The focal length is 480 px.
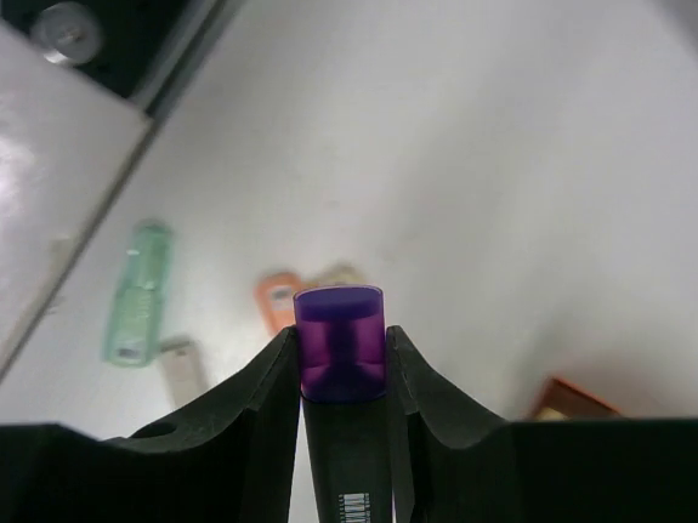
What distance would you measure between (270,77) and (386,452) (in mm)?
234

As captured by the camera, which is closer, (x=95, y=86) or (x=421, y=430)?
(x=421, y=430)

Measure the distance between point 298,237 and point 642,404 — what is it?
0.35 m

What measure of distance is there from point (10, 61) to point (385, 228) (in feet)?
0.75

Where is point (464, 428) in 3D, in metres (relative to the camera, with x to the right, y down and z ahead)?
(0.017, 0.025, 0.071)

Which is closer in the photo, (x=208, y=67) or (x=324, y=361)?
(x=324, y=361)

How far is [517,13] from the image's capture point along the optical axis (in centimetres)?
33.4

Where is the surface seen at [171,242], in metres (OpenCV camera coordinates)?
(-0.106, -0.011, 0.290)

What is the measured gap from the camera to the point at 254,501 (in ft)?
0.24

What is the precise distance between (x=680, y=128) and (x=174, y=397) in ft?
1.44

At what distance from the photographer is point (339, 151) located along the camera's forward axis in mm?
312

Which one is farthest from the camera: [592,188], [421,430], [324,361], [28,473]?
[592,188]

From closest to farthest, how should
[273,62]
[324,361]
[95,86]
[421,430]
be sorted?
1. [421,430]
2. [324,361]
3. [95,86]
4. [273,62]

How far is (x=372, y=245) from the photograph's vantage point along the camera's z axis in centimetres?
32.8

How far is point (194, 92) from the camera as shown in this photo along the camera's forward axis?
0.28 meters

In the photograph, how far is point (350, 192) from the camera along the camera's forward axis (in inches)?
12.51

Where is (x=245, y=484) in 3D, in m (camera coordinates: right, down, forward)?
(-0.015, 0.032, 0.068)

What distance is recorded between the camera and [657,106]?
37.9 cm

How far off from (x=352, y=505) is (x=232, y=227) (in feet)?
0.64

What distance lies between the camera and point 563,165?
36.2 centimetres

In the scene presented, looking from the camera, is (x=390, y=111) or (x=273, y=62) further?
(x=390, y=111)

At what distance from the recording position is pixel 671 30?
1.225 ft

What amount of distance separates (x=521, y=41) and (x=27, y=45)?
0.996 ft
